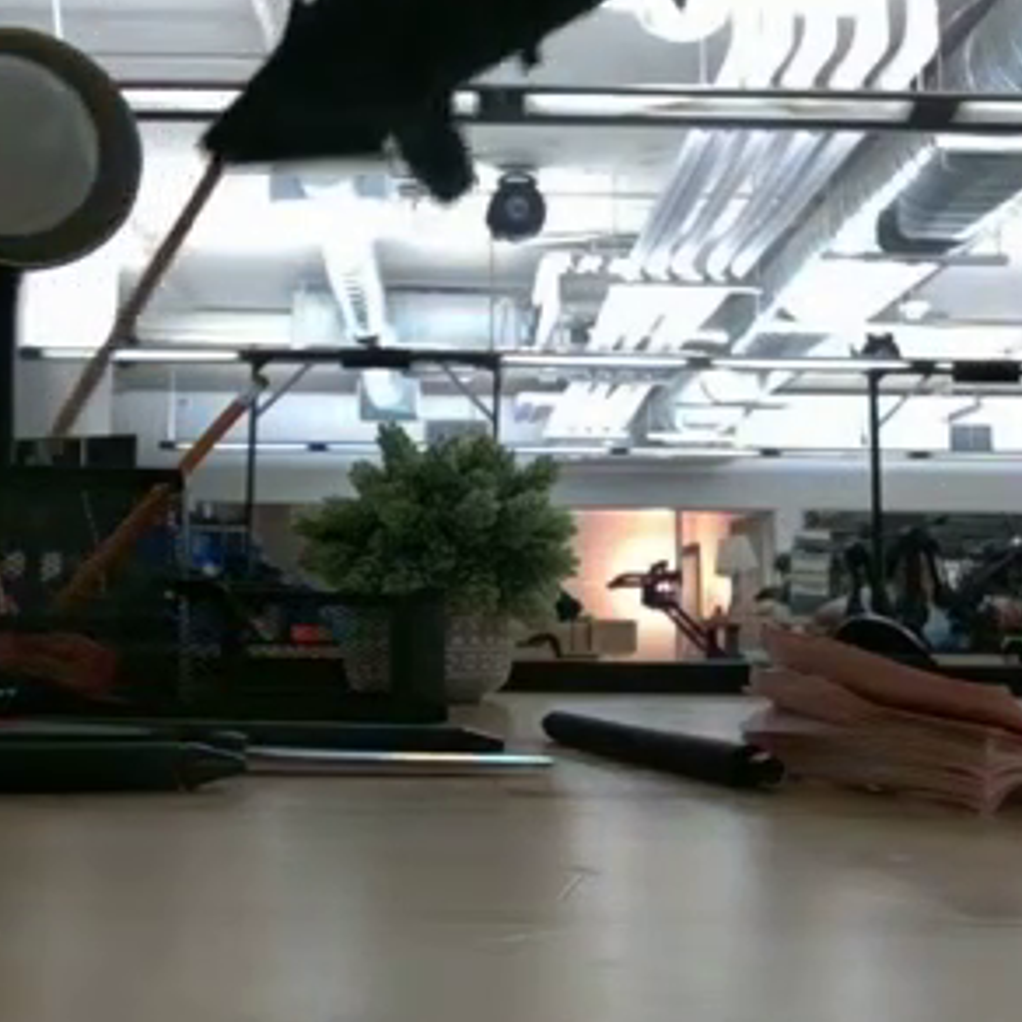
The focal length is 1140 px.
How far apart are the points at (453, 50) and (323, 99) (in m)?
0.058
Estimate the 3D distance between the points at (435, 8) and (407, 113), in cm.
7.6
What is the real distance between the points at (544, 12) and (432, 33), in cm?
5.0
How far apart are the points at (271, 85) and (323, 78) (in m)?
0.027
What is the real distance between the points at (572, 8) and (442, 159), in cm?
9.0
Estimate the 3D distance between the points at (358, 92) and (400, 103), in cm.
5.6
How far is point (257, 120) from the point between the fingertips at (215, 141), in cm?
2.7
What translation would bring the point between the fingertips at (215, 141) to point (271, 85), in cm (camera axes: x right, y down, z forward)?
2.7, -1.7, -1.8
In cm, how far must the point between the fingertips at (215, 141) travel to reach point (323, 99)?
6.0
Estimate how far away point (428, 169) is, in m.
0.538
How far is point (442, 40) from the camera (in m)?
0.468
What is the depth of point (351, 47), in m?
0.453
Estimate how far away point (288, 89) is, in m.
0.479
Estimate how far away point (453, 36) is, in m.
0.468
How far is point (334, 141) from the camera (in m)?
0.499
